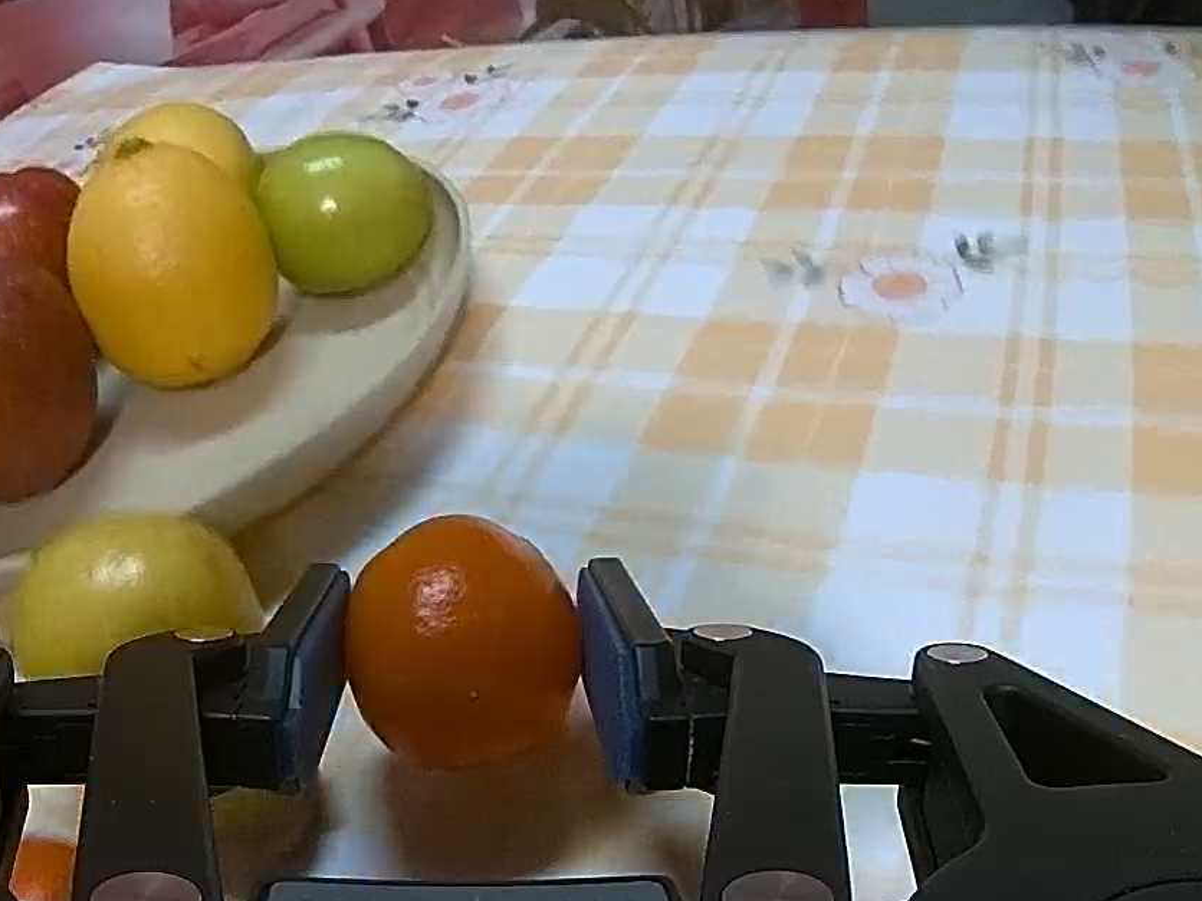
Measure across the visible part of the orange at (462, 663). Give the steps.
Physical size ≈ 3.4 cm
Edges: (462, 516), (462, 769)
Size in pixels = 769 - 516 = 253 px
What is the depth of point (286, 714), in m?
0.098
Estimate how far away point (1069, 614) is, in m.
0.159
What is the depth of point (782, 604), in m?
0.183
